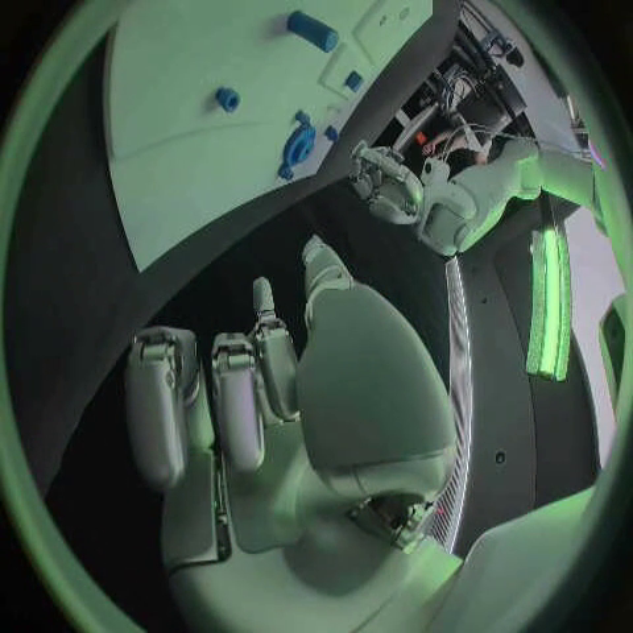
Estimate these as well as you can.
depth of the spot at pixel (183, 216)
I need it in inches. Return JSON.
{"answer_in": 6.0}
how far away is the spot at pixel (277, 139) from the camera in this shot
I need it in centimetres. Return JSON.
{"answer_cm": 18.6}
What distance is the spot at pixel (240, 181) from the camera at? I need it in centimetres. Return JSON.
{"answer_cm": 19.5}
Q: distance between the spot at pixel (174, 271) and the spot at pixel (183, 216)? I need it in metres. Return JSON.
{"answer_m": 0.085}
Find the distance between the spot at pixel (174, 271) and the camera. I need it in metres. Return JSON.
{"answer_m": 0.205}
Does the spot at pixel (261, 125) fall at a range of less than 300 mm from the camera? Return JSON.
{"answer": true}
